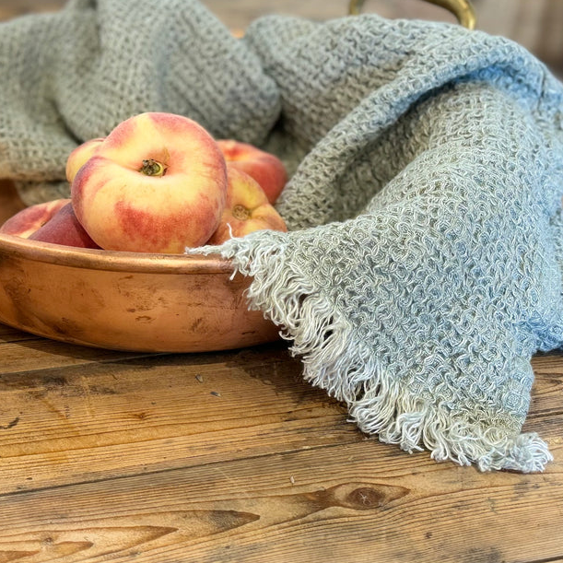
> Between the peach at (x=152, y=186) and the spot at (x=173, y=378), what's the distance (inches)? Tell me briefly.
Estimated: 4 in.
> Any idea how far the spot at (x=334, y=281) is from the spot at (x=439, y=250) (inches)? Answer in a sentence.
It's about 2 in.
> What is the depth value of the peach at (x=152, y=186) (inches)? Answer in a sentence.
That's 25 in.
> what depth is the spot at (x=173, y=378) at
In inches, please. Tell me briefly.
Close to 26 in.
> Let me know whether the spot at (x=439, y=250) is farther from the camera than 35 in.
No.
